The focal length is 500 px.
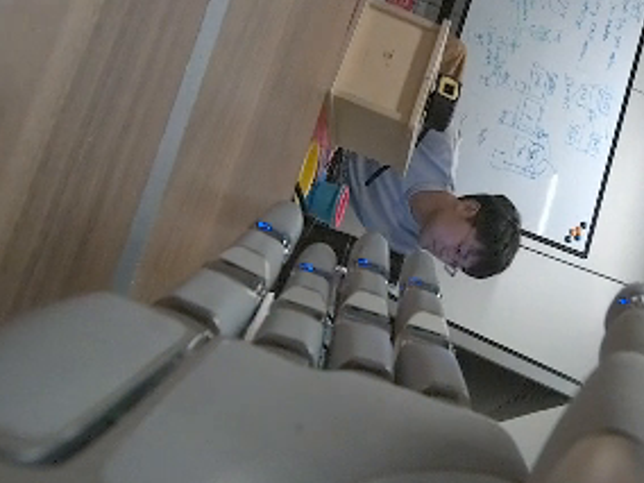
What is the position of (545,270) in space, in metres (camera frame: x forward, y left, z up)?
(2.077, -0.991, -0.121)

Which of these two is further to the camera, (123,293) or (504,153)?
(504,153)

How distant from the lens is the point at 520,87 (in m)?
1.991

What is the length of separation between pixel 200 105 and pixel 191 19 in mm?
43

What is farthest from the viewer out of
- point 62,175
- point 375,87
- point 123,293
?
point 375,87

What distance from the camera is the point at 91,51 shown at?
0.199 metres

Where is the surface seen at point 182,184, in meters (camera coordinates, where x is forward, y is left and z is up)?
(0.295, 0.067, 0.027)

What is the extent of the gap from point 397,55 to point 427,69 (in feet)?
0.123

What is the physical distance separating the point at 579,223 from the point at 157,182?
6.569 feet

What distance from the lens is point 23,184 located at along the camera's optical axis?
190 mm

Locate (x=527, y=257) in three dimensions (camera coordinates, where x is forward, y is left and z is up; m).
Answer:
(2.087, -0.906, -0.064)

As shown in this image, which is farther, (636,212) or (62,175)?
(636,212)

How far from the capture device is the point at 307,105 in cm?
47.5

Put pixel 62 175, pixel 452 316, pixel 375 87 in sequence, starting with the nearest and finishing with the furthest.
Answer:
pixel 62 175, pixel 375 87, pixel 452 316

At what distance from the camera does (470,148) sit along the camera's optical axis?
1.994 meters

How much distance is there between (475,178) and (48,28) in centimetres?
194.4

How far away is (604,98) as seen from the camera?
194.7 cm

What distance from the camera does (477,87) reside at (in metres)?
2.012

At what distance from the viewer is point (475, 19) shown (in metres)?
2.034

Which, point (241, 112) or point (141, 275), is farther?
point (241, 112)

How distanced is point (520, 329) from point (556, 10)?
51.30 inches

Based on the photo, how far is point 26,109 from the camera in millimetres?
182

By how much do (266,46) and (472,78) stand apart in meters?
1.870
